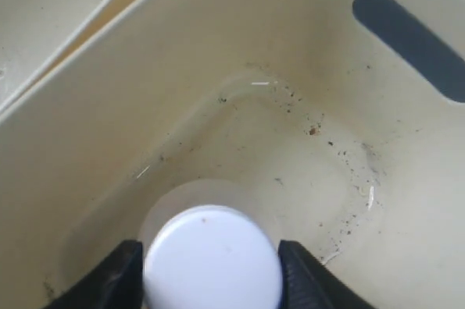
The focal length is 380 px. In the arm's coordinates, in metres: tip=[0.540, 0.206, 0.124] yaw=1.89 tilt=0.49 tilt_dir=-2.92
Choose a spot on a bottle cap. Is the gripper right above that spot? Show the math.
Bottle cap: pixel (213, 276)
Where the gripper would land: (212, 268)
Error right in the image ≈ 0.000 m
Error up in the image ≈ 0.000 m
Image right, in the arm's axes = (cos(yaw), sin(yaw)) = (cos(1.89), sin(1.89)) = (-0.314, 0.949)
Image up, in the arm's axes = (-sin(yaw), cos(yaw)) = (-0.949, -0.314)
Move = error right × image right + error up × image up = 0.000 × (-0.314, 0.949) + 0.000 × (-0.949, -0.314) = (0.000, 0.000) m
Target = tip + move = (0.540, 0.206) + (0.000, 0.000) = (0.540, 0.206) m
Length of the move = √(0.000² + 0.000²) = 0.000 m
Lined up (within 0.02 m)? 0.000 < 0.02, so yes
